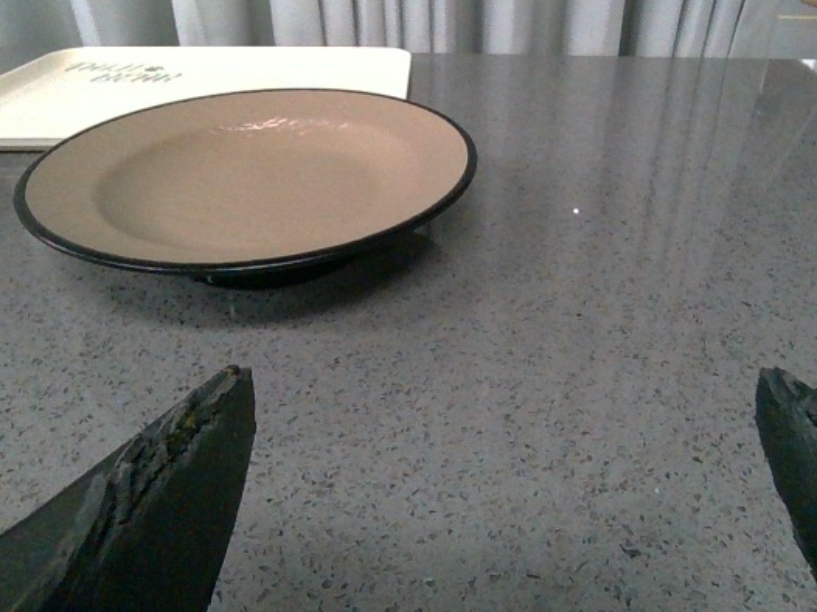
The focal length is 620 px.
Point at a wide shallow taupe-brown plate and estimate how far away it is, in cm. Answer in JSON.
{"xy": [247, 170], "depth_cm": 37.2}
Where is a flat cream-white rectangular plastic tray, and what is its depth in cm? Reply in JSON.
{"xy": [176, 76], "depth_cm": 60.3}
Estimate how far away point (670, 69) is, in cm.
65.6
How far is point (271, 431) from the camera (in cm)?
22.3
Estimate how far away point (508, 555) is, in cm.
18.3
